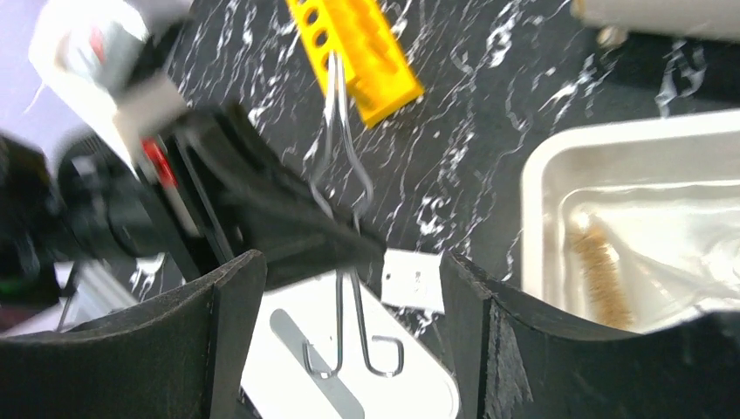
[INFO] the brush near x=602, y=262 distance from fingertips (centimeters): 27.1
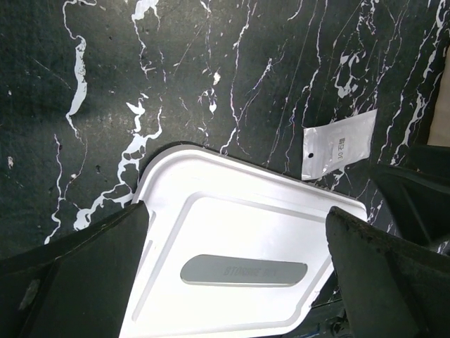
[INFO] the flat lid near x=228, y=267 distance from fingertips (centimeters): 17.5
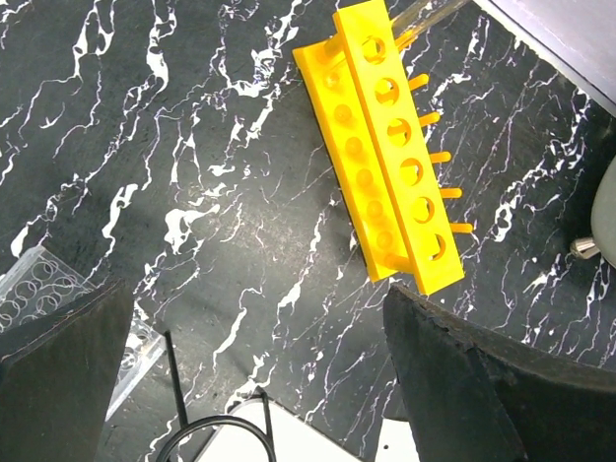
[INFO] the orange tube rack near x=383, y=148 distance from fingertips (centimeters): 21.5
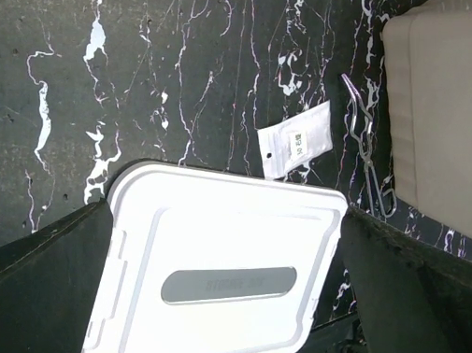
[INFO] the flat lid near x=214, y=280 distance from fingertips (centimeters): 26.3
